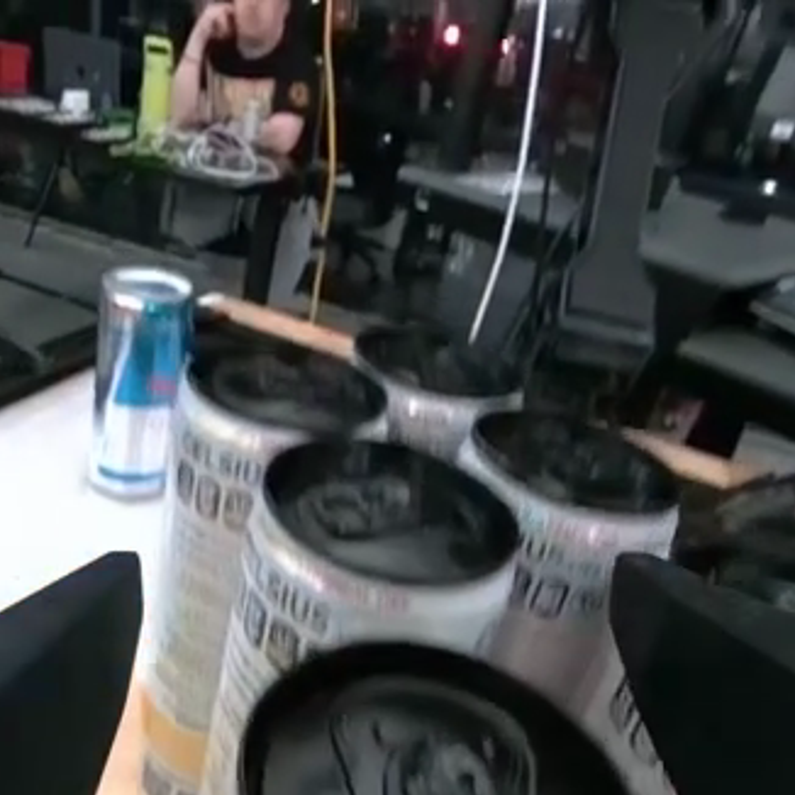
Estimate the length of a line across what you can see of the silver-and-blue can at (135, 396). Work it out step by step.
Actual size ≈ 13.9 cm
Opposite edges: (123, 495), (151, 270)
Apparent size = √((151 − 123)² + (495 − 270)²) = 227 px
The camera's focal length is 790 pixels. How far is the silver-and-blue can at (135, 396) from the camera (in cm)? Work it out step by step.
Depth = focal length × actual size / apparent size = 790 × 13.9 / 227 = 48.4 cm
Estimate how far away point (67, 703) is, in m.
0.081
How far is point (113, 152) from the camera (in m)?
1.940
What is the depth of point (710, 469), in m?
0.674
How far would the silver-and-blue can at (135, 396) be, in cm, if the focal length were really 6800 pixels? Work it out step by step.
Depth = focal length × actual size / apparent size = 6800 × 13.9 / 227 = 416.4 cm
